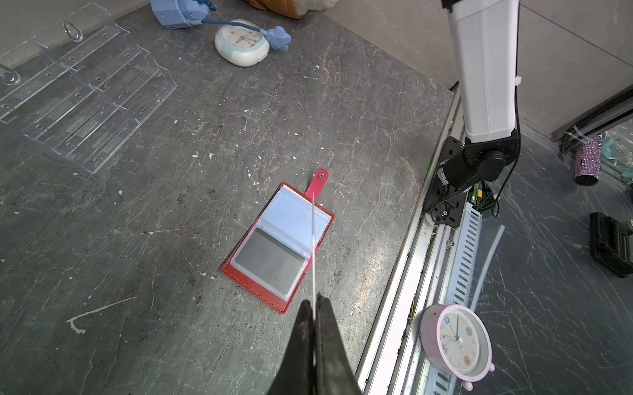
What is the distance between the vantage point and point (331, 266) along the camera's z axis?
343 mm

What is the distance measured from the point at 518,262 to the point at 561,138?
15.63 inches

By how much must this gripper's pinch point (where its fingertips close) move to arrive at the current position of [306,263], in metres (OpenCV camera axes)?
(-0.014, 0.055, 0.234)

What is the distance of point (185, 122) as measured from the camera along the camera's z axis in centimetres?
39.3

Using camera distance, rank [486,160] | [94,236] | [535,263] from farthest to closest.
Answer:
1. [535,263]
2. [486,160]
3. [94,236]

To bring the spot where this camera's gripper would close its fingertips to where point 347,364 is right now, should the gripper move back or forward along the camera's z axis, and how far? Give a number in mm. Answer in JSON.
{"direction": "back", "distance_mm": 35}

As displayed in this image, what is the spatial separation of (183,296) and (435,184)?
45.6 centimetres

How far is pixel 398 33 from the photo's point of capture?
60.3cm

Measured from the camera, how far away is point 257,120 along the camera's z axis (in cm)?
42.5

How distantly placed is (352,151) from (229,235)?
0.27 metres

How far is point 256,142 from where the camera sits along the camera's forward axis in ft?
1.33

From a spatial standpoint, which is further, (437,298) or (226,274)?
(437,298)

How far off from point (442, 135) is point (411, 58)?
0.26m

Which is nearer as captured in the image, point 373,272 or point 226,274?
point 226,274

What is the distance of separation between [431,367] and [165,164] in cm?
49.2

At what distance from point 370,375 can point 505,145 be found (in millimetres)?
361

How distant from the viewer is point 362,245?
0.37 m

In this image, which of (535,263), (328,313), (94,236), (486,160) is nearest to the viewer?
(328,313)

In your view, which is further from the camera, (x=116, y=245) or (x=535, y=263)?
(x=535, y=263)

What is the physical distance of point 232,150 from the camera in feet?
1.28

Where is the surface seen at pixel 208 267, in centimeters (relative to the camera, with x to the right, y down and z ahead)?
(-15.1, 10.5, 30.9)

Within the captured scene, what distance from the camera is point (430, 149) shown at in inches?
19.13

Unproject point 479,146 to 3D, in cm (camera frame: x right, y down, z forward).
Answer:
(25.3, -5.8, 34.2)

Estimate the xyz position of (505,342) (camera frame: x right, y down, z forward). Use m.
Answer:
(0.296, 0.228, 0.346)

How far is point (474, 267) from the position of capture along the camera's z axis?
0.39 metres

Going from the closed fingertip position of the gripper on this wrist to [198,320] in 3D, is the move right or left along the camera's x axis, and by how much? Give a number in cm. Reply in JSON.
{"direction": "left", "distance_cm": 15.0}

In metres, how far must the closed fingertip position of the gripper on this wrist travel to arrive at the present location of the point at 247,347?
0.25
